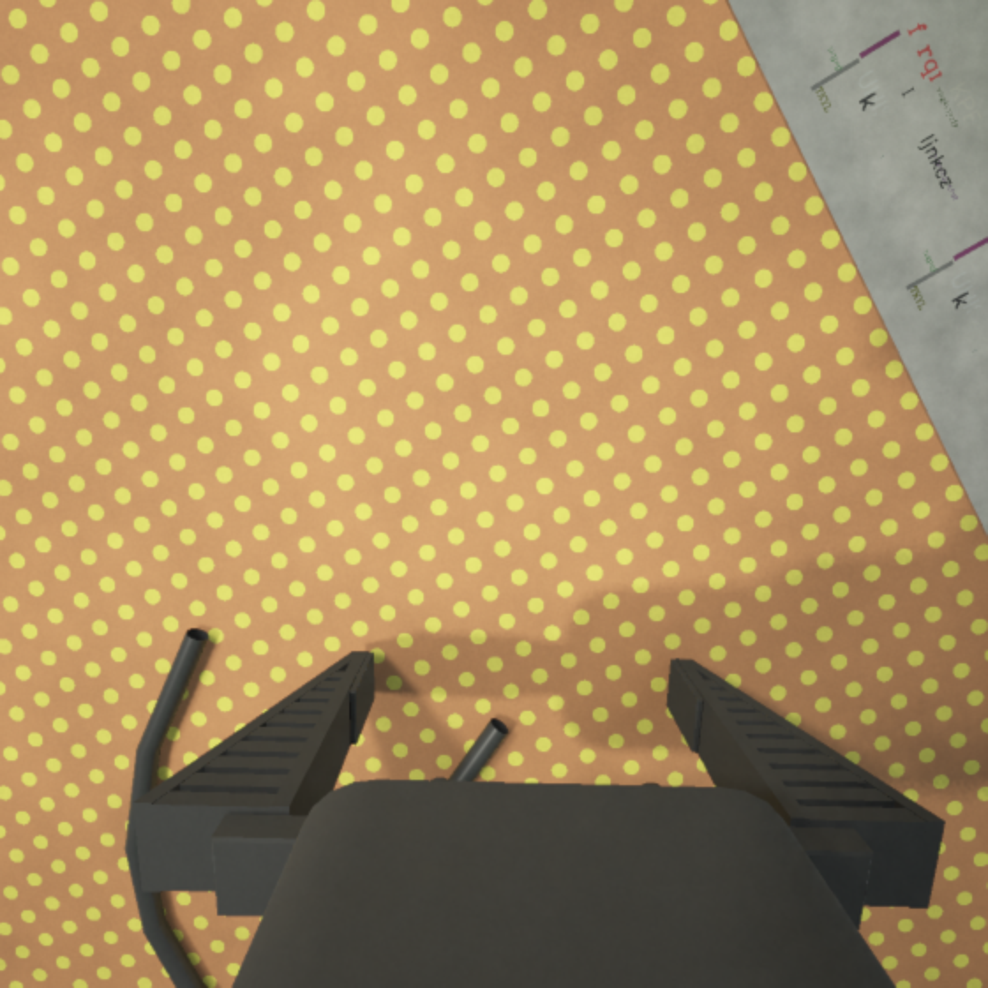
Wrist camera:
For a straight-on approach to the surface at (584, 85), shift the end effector 0.6 inches right and 6.1 inches up.
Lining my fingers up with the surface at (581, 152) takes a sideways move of 0.6 inches right.
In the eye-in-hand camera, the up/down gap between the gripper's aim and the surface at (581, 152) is 5.5 inches up.
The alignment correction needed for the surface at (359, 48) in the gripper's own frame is 1.6 inches left and 6.5 inches up.
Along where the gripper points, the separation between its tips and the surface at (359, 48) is 0.5 inches.
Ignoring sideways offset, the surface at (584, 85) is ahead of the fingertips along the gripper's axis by 0.4 inches.
